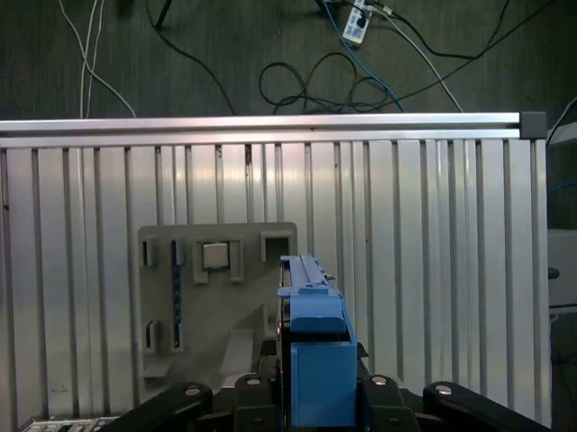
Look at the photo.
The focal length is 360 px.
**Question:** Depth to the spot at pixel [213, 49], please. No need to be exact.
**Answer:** 1.3 m

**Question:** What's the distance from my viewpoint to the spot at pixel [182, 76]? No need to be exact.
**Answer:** 1.3 m

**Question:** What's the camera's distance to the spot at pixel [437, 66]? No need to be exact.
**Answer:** 1.4 m

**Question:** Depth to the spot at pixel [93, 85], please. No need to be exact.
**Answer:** 1.3 m

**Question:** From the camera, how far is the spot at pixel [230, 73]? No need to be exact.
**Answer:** 1.3 m

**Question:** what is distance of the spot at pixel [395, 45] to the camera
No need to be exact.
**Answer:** 1.3 m

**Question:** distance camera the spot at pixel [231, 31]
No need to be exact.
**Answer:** 1.3 m

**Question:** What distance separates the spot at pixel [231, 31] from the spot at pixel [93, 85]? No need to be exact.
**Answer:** 0.5 m

